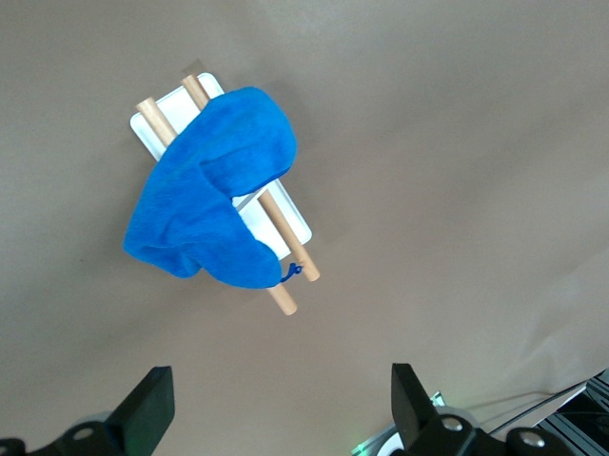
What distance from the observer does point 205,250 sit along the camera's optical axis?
0.322m

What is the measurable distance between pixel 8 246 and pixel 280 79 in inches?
14.09

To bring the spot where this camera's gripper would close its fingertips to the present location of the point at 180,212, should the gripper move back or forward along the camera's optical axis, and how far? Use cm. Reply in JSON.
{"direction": "forward", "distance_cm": 12.6}

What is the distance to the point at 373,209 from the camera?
1.714 feet

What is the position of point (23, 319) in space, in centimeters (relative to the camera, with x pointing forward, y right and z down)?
(42.6, -33.1, 10.2)

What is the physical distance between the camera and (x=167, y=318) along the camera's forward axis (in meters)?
0.478

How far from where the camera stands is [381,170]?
1.670 ft

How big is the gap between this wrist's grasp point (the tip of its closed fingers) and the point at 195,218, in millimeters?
175

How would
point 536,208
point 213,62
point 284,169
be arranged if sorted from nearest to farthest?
point 284,169
point 213,62
point 536,208

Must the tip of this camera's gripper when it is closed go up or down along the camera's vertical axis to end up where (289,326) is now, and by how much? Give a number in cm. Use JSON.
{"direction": "down", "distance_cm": 7.5}

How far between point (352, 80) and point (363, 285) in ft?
0.945

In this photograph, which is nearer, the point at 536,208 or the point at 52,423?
the point at 52,423

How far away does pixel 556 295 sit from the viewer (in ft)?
2.260

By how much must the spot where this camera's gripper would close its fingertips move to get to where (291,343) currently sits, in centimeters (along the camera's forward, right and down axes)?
(38.0, -1.3, 10.2)

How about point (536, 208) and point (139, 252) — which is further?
point (536, 208)

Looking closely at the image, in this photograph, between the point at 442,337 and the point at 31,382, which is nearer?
the point at 31,382

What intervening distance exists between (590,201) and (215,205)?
67.3 cm

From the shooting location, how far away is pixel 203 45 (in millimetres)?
403

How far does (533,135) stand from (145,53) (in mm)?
556

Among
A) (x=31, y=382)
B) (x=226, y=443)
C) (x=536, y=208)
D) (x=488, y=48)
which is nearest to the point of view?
(x=31, y=382)

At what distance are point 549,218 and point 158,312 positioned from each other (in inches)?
25.19

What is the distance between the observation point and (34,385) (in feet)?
1.477

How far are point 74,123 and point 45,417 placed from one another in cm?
37.1

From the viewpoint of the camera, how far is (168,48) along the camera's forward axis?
39.5 centimetres

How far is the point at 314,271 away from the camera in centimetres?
41.0

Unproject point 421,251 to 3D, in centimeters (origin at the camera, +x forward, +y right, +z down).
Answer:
(56.7, 17.5, 2.9)

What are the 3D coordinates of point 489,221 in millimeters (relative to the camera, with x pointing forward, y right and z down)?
(591, 293, -17)
